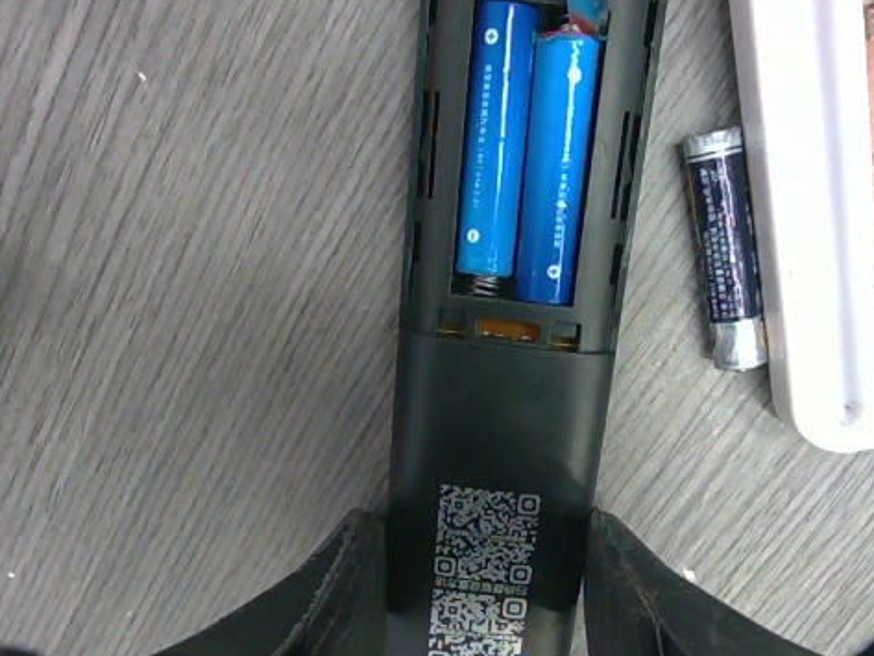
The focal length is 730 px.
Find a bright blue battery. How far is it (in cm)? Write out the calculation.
Location: (558, 128)
Opposite edges: (544, 304), (570, 31)
Size in the image = √((570 − 544)² + (304 − 31)²) = 274 px
Real size ≈ 4.2 cm
Depth = focal length × real size ÷ size in the image = 730 × 4.2 ÷ 274 = 11.2 cm
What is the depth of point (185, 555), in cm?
15.3
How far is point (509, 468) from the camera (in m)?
0.131
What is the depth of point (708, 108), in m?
0.128
